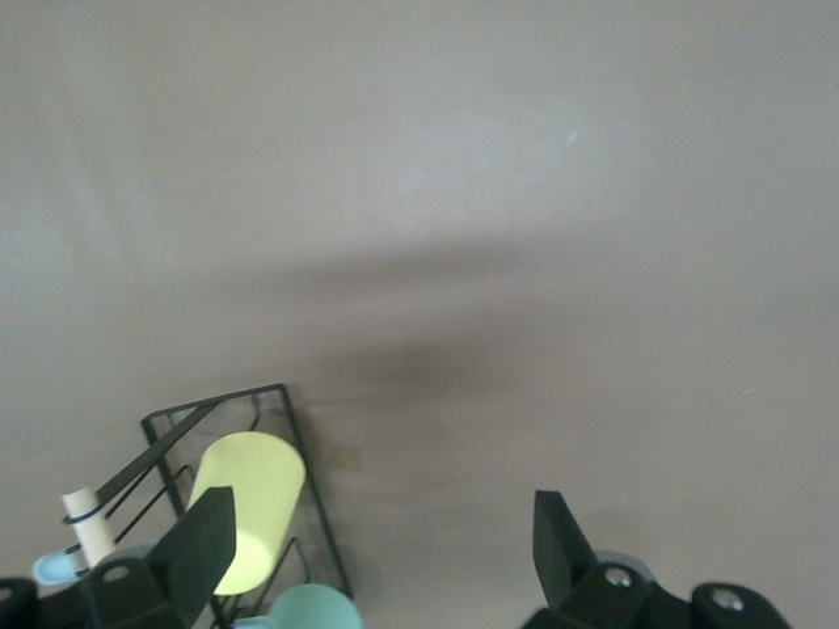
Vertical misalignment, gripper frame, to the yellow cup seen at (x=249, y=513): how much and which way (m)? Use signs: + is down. 0.074
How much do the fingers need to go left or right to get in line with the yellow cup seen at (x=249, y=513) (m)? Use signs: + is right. -0.092
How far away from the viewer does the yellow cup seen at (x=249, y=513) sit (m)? 0.303
